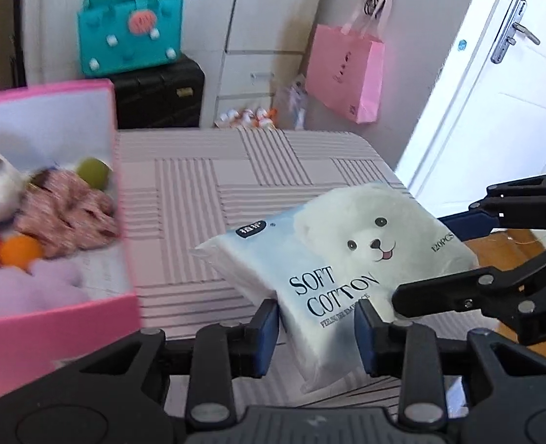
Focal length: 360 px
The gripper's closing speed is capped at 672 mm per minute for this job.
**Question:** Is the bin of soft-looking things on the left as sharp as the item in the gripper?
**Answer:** No, the bin on the left is blurry while the gripped item is in clearer focus.

**Question:** Checking: how far is the striped table located at (215, 195) from the pink paper bag located at (347, 73)? [millimeters]
**Answer:** 801 millimetres

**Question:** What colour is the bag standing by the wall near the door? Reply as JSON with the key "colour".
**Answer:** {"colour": "pink"}

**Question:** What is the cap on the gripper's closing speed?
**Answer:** The closing speed is capped at 672 mm per minute.

**Question:** Ranking the striped table located at (215, 195) and the white door located at (498, 83) by distance from the camera, which comes out farther?
**Answer:** The white door

**Question:** Can you see whether point (540, 258) or the pink paper bag located at (347, 73) is farther from the camera?
**Answer:** The pink paper bag located at (347, 73)

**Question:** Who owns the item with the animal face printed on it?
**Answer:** I can't tell who owns it from a photo.

